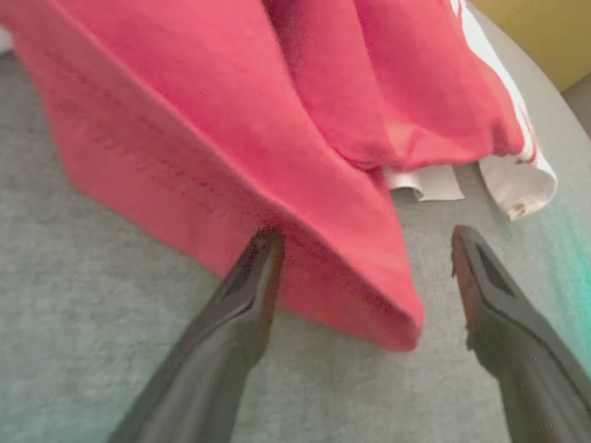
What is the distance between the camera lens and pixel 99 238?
0.323 ft

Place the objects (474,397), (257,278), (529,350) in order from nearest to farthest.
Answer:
(529,350)
(257,278)
(474,397)

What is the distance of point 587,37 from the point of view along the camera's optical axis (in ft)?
2.184

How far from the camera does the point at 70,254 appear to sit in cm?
9.5

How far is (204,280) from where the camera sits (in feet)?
0.359

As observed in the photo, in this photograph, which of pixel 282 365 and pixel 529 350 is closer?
pixel 529 350

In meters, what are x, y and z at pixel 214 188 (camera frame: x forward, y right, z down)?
(0.106, -0.019, -0.008)

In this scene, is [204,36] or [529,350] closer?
[529,350]

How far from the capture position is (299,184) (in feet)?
0.348

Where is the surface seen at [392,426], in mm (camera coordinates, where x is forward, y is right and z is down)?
(132, 30, 64)

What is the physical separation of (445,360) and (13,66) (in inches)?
6.14

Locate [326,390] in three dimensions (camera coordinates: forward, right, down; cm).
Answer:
(12.1, 0.9, 4.8)

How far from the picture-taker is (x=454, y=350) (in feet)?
0.524

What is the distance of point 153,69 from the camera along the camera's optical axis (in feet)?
0.302

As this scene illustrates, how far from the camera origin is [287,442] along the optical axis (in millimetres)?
110

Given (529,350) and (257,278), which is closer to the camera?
(529,350)

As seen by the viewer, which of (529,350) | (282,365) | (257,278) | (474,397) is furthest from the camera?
(474,397)

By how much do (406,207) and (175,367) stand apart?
119 millimetres

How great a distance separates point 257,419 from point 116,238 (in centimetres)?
5.4

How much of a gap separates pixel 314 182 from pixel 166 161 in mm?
34

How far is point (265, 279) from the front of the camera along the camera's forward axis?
9.0 centimetres

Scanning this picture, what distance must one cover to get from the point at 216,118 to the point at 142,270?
3.8 centimetres

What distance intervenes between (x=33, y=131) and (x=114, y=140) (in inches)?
0.62
